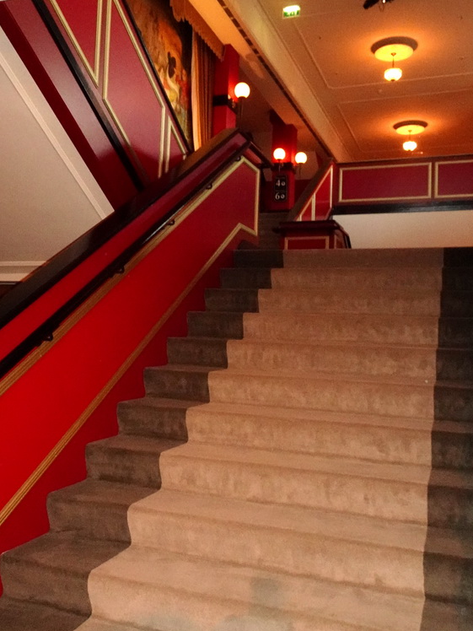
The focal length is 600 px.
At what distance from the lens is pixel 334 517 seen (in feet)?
7.91

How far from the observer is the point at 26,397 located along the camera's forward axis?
2.53 metres

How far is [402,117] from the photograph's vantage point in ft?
37.8

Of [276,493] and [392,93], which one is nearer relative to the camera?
[276,493]

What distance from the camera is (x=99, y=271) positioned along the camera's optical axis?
117 inches

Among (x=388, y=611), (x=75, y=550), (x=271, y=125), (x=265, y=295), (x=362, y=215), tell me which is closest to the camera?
(x=388, y=611)

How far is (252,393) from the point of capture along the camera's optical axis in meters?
3.19

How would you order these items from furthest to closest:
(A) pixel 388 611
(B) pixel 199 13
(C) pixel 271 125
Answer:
(C) pixel 271 125, (B) pixel 199 13, (A) pixel 388 611

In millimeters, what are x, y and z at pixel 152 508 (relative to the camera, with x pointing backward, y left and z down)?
(-2498, 347, 790)

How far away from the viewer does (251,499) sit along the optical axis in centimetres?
259

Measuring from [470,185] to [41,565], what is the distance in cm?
815

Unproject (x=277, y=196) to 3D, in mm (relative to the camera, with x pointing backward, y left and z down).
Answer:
(-9875, -678, -1951)

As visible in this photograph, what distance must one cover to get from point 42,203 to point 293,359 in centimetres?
201

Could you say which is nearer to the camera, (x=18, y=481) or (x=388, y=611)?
(x=388, y=611)

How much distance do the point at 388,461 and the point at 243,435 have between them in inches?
26.7

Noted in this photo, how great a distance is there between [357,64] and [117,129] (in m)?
6.46

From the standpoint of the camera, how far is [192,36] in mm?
7424

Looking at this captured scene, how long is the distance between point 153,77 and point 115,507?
10.9 feet

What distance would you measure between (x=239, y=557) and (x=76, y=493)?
0.81 metres

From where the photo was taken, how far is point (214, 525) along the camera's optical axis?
238 centimetres

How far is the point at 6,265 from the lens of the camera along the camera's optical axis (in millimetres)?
4699

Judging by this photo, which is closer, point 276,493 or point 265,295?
point 276,493

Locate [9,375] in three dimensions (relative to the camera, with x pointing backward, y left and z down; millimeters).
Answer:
(-2441, 919, 243)
